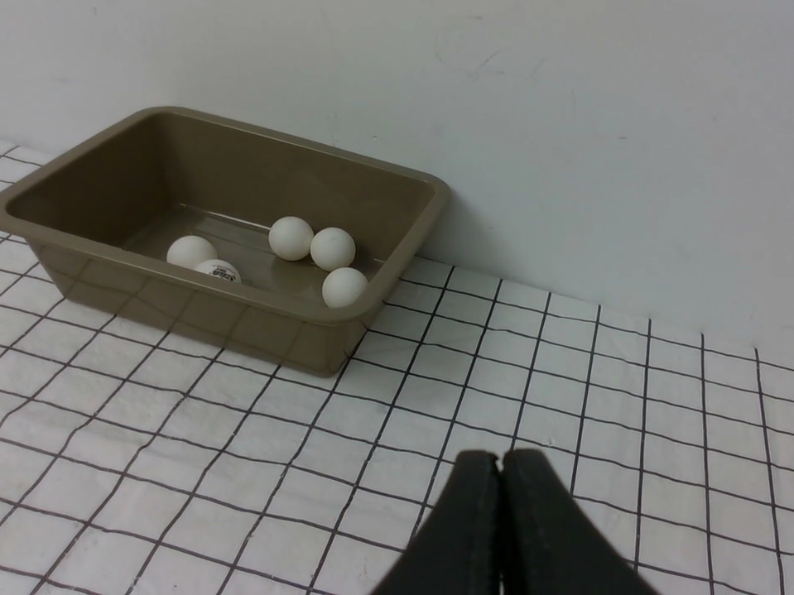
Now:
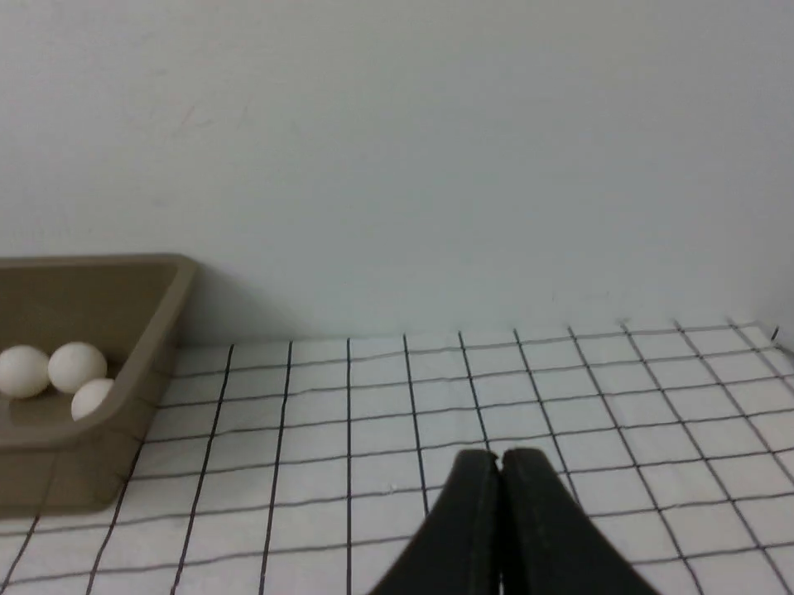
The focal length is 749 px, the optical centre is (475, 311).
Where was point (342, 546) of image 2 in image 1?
hidden
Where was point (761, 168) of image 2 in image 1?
out of view
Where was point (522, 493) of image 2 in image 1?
on the gripper
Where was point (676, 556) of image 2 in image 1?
out of view
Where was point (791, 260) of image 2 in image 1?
out of view
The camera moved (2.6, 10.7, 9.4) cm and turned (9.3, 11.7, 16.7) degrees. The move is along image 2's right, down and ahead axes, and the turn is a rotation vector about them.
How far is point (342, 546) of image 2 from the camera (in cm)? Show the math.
In image 1: hidden, so can't triangulate
Depth ≈ 37.3 cm
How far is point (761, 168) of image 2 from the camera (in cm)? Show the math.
In image 1: out of view, so can't triangulate
Depth ≈ 57.1 cm
